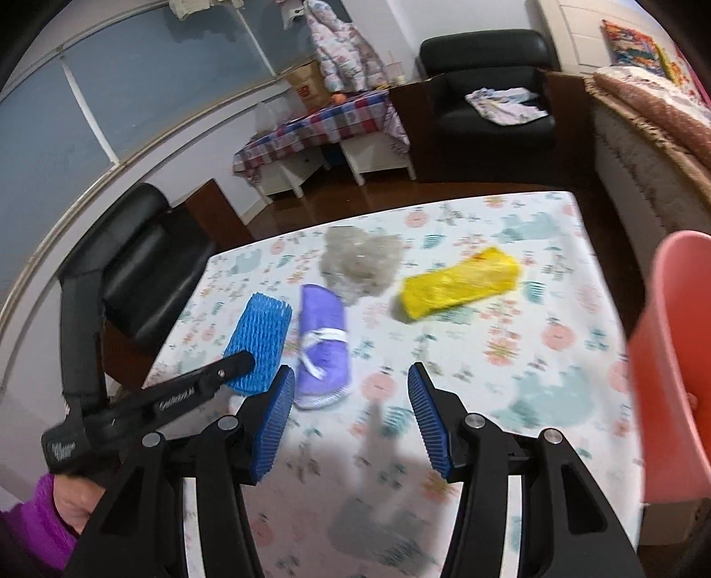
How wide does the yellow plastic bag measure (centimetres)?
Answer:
2.8 centimetres
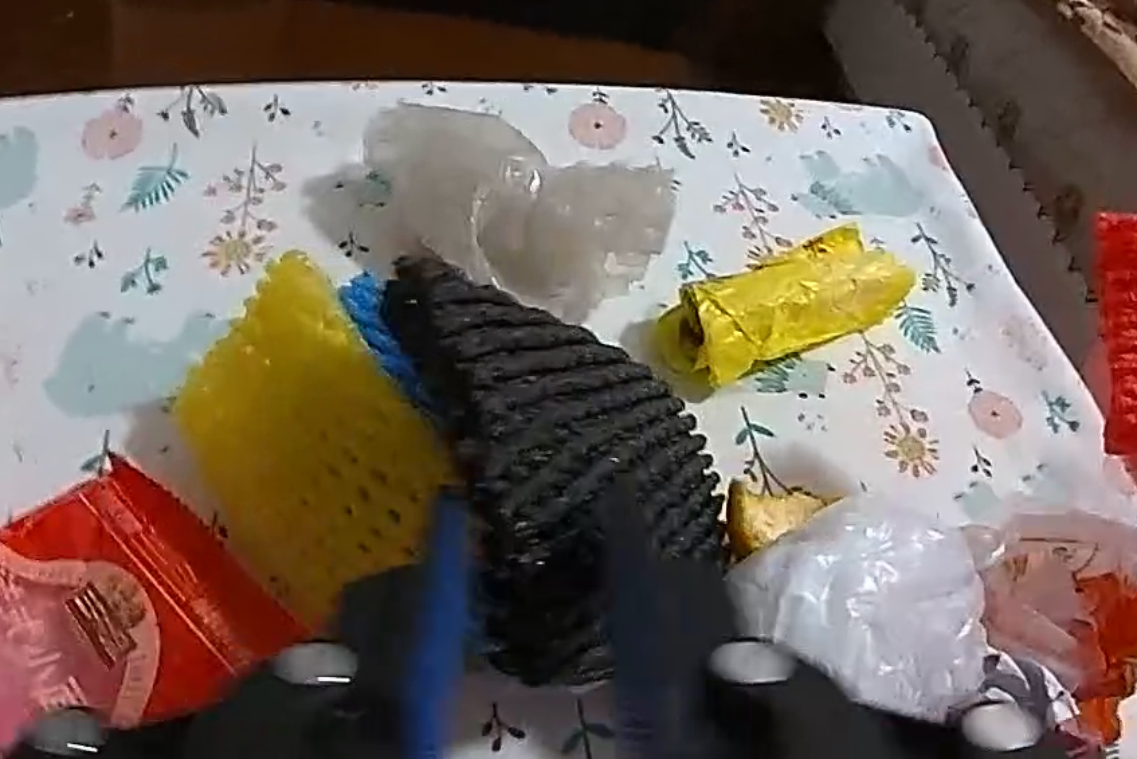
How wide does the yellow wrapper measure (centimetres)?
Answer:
3.0 centimetres
